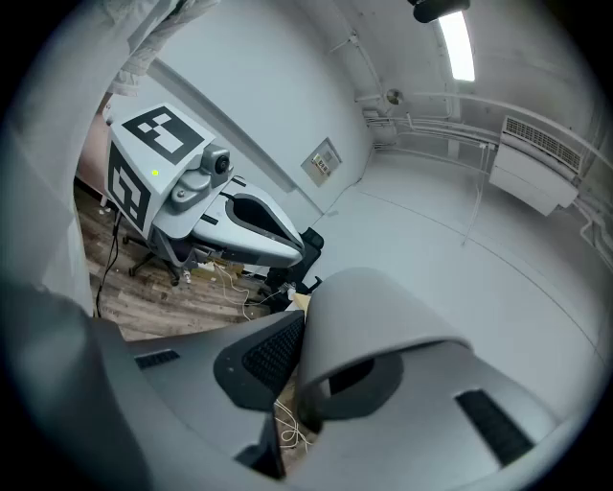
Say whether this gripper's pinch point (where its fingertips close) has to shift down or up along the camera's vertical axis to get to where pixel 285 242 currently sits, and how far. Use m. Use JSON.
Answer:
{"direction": "up", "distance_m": 0.054}

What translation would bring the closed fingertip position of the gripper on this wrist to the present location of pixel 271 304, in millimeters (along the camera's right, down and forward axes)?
(-375, 574, 1292)

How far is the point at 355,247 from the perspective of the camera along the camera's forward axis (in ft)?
5.379

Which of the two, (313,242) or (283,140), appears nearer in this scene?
(283,140)

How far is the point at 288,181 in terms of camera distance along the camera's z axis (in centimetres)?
154.2

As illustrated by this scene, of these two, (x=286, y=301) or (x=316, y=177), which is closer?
(x=286, y=301)

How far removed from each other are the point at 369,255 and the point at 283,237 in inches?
60.21

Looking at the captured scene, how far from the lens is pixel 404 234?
1.376 meters

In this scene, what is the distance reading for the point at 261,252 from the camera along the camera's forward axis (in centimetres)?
13.3

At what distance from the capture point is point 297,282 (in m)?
1.604

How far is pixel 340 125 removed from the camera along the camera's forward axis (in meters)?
1.435

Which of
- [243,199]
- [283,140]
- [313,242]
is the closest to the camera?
[243,199]

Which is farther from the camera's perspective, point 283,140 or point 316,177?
point 316,177

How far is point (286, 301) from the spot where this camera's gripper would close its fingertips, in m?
1.292

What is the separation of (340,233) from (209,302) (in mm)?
1611

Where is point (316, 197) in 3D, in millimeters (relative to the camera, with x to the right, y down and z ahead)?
(102, -604, 1827)

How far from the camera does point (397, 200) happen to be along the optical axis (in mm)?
1555

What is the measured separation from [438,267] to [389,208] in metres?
0.850

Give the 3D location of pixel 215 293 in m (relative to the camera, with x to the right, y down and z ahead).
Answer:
(-0.864, 0.470, 1.175)

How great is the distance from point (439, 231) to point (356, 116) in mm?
1694

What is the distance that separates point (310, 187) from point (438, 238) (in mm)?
1518

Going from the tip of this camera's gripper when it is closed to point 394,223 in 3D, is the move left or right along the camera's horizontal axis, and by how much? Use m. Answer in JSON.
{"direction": "right", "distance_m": 0.966}

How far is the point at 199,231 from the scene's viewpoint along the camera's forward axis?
0.355ft

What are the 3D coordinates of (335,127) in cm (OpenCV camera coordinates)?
(31.9, -137.6, 142.5)

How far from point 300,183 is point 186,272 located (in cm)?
148.6

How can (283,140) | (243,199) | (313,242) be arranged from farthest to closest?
(313,242) → (283,140) → (243,199)

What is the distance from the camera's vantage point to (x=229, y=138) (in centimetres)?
102.1
